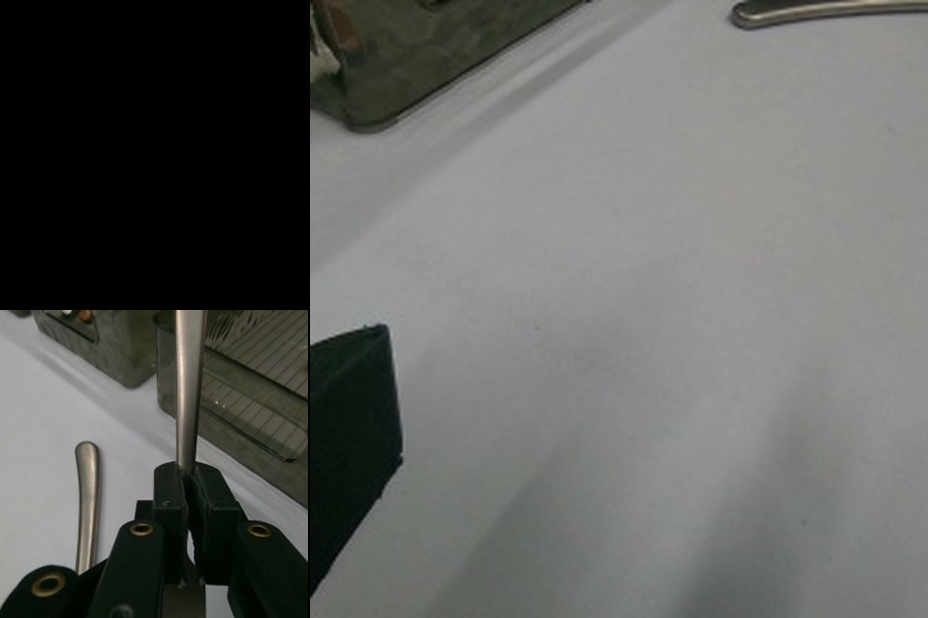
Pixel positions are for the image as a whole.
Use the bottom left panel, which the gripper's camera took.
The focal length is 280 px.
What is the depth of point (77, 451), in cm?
21.1
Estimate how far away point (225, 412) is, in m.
0.18
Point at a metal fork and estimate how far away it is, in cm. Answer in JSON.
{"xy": [189, 376], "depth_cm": 8.4}
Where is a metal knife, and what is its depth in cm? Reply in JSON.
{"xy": [89, 496], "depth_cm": 19.2}
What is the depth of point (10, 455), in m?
0.22
